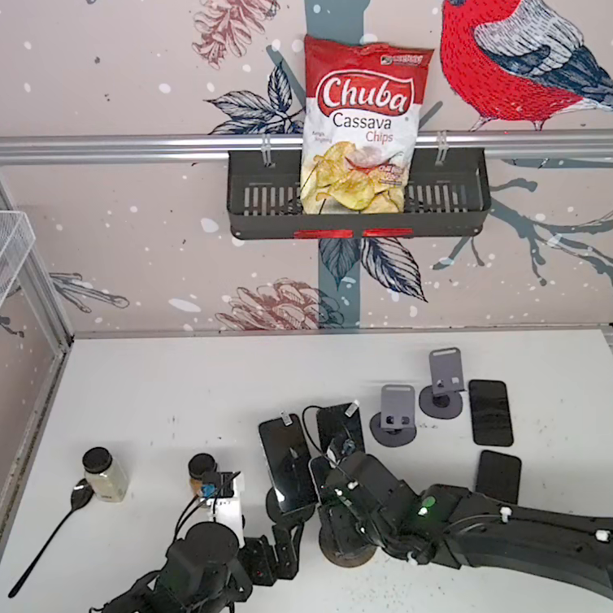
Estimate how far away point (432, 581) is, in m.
0.897
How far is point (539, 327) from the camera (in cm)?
128.2
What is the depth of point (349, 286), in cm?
120.5
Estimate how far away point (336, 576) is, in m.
0.903
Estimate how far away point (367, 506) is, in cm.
67.7
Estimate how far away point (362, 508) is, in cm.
67.9
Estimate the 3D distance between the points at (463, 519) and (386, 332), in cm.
74.0
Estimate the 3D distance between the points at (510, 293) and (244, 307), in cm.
55.5
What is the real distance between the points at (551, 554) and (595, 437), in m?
0.609
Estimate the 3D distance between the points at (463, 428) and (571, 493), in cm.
20.7
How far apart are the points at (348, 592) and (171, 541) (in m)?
0.382
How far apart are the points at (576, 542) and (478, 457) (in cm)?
52.4
